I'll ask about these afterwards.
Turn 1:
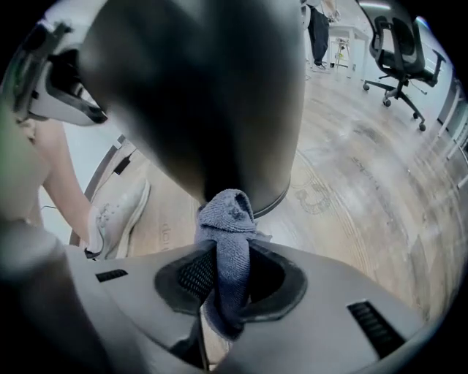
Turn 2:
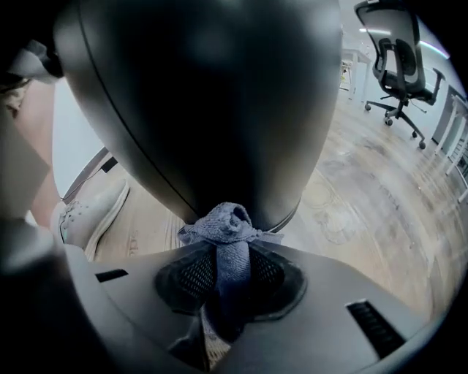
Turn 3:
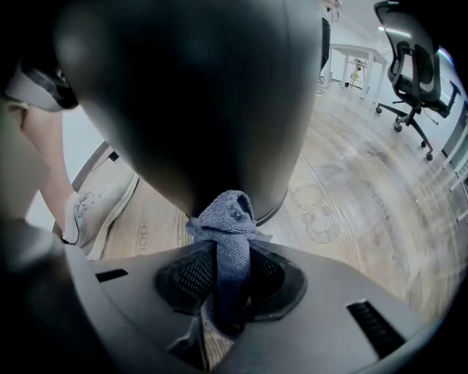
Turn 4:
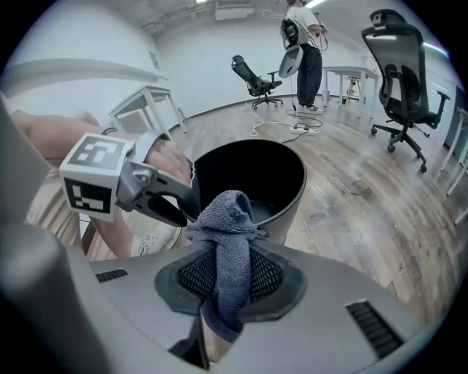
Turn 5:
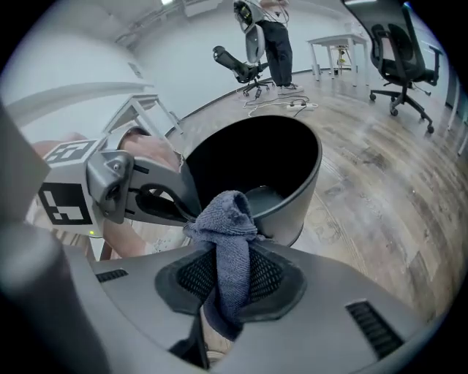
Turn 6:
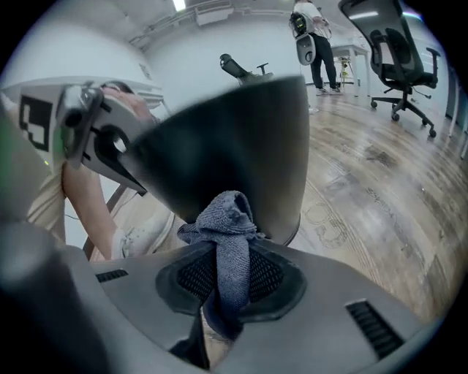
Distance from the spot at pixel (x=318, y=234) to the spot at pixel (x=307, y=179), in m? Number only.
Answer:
0.160
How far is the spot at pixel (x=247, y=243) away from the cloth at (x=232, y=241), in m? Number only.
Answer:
0.015
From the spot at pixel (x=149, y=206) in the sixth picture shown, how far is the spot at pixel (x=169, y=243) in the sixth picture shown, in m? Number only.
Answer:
0.316
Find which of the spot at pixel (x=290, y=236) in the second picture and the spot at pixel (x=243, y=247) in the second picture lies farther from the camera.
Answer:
spot at pixel (x=290, y=236) in the second picture
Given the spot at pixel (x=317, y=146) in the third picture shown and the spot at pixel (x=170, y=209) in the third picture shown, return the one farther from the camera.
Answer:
spot at pixel (x=317, y=146) in the third picture shown
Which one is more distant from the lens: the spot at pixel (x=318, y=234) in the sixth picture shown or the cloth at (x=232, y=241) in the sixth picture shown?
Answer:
spot at pixel (x=318, y=234) in the sixth picture shown
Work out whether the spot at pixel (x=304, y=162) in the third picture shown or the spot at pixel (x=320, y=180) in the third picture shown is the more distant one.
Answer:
spot at pixel (x=304, y=162) in the third picture shown
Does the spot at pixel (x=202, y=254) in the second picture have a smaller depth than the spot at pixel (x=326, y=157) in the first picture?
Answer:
Yep
